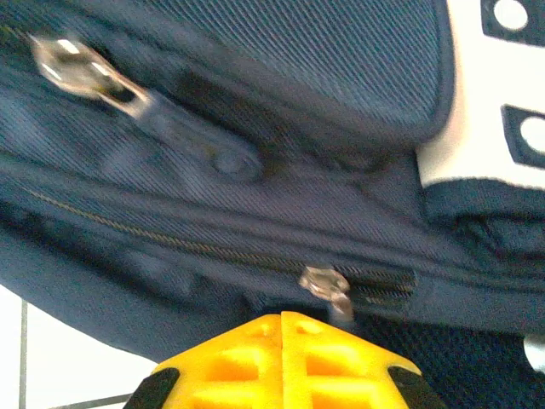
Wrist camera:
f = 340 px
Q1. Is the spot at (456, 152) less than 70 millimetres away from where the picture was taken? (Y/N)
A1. N

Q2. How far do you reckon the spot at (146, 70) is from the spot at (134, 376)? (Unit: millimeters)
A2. Approximately 148 millimetres.

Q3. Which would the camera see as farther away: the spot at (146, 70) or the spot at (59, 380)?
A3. The spot at (59, 380), it's more distant.

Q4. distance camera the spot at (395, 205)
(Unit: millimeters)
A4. I'd estimate 105 millimetres.

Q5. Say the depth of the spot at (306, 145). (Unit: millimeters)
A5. 96 millimetres from the camera.

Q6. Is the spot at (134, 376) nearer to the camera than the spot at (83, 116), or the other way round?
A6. The spot at (83, 116), it seems.

